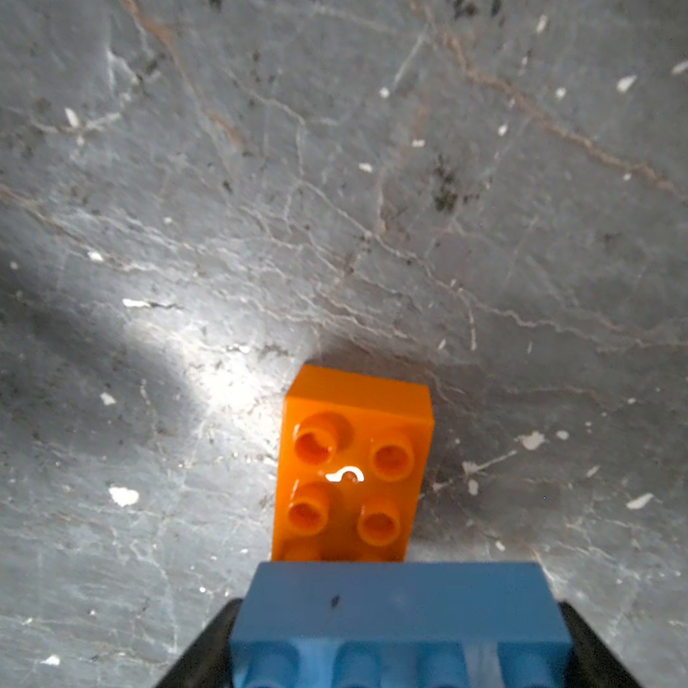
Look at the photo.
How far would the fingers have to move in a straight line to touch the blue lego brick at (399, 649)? Approx. 2.1 cm
